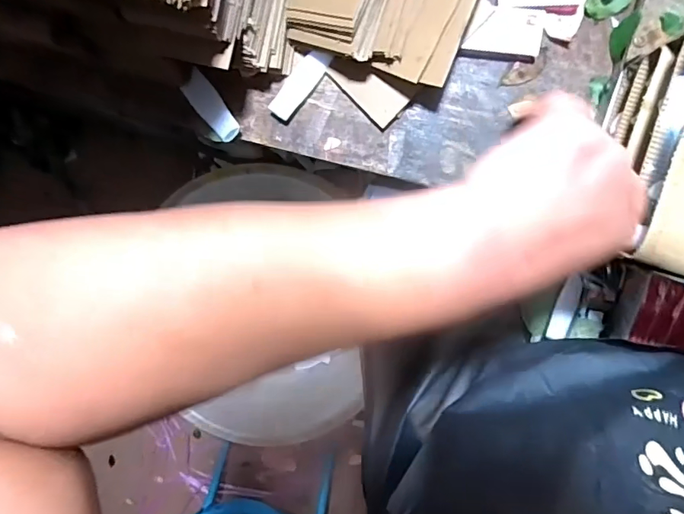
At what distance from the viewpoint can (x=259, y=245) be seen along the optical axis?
0.160 metres

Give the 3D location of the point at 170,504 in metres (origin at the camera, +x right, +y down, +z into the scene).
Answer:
(-0.526, 0.757, 1.445)

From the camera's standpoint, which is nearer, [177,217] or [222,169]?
[177,217]

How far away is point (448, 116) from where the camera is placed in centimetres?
43.9

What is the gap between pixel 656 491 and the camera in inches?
8.58

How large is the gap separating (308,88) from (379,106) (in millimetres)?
71

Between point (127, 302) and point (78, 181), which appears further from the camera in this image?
point (78, 181)

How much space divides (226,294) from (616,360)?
0.291 m

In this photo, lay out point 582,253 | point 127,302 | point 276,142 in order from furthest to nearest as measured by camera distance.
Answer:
point 276,142, point 582,253, point 127,302

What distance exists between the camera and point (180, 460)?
137.1cm

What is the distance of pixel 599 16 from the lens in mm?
415

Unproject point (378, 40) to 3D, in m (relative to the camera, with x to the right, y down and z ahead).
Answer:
(0.031, -0.183, 0.400)

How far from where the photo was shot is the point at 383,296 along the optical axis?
175mm

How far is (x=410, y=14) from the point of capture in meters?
0.398

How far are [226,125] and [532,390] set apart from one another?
0.345m

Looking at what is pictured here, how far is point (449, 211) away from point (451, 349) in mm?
251

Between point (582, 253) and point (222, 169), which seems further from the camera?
point (222, 169)

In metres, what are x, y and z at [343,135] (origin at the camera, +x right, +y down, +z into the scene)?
(0.002, -0.116, 0.451)

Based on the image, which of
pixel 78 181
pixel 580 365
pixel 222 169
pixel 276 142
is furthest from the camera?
pixel 78 181

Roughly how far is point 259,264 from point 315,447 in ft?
4.367

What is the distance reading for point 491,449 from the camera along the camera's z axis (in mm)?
252

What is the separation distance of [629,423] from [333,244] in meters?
0.188

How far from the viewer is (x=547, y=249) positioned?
0.211m
